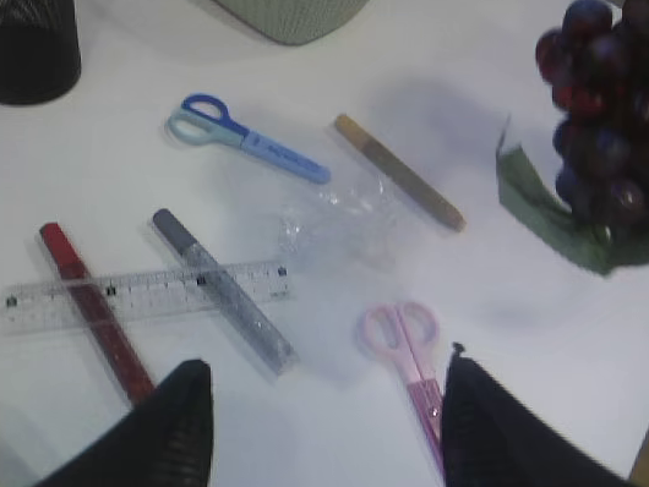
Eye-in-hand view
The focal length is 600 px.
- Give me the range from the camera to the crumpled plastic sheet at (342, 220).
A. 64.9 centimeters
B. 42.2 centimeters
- B. 42.2 centimeters
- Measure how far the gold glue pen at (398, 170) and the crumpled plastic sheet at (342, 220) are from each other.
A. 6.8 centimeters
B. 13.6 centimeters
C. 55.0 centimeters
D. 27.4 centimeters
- A. 6.8 centimeters
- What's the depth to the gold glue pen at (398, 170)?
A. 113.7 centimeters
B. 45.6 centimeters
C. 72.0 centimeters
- B. 45.6 centimeters
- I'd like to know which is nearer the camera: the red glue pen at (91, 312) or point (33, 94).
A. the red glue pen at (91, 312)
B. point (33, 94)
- A. the red glue pen at (91, 312)
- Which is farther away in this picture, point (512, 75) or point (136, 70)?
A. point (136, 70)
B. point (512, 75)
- B. point (512, 75)
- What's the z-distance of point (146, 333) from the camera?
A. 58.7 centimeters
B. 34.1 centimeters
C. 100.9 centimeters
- B. 34.1 centimeters
